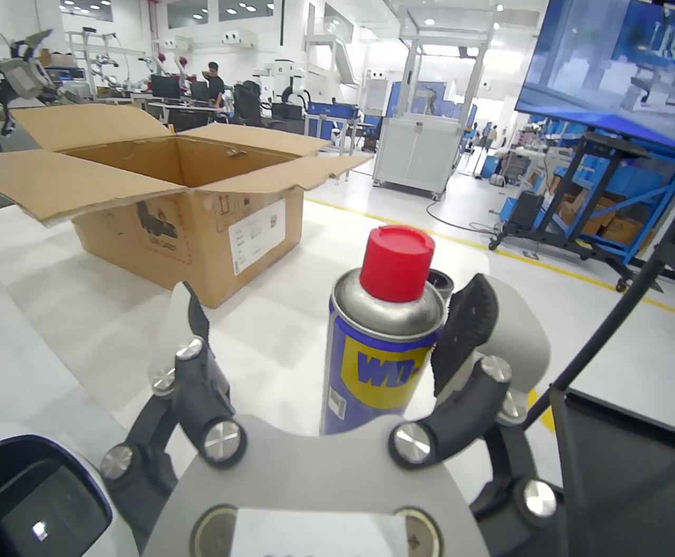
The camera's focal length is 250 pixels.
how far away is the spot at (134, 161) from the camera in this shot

About 17.7 inches.

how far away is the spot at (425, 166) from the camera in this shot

About 126.5 inches.

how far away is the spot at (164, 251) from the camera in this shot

About 12.3 inches.

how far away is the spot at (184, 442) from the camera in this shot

About 8.0 inches.

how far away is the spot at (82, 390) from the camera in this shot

About 8.9 inches.

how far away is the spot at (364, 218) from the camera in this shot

About 25.4 inches.

